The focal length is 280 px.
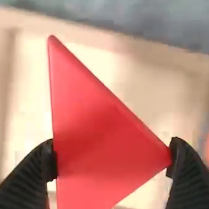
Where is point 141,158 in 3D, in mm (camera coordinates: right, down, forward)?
(15, 23, 116)

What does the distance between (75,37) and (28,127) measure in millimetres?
67

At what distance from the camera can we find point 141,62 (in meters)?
0.16

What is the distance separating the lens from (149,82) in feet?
0.53

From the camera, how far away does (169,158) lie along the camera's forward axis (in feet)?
0.38

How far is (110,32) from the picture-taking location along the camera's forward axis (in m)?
0.15

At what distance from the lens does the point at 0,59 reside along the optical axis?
159 millimetres

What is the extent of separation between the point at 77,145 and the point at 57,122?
0.01m

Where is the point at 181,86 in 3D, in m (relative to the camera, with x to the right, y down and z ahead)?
(0.044, -0.010, 0.158)

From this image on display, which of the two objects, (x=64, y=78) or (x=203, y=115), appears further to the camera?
(x=203, y=115)

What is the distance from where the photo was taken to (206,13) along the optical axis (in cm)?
14.9

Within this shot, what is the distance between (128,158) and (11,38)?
0.316 feet

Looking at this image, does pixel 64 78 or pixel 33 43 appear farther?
pixel 33 43

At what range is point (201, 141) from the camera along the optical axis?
0.559ft

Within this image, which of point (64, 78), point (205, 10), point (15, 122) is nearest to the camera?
point (64, 78)

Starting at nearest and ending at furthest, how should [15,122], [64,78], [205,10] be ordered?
[64,78]
[205,10]
[15,122]

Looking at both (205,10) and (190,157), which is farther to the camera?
(205,10)

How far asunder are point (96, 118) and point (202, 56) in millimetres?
81

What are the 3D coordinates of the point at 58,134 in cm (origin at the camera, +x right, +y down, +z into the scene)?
(-1.8, 1.2, 11.0)

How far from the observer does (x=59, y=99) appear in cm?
10.3

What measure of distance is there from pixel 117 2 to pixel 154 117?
70 millimetres

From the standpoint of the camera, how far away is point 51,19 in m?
0.15
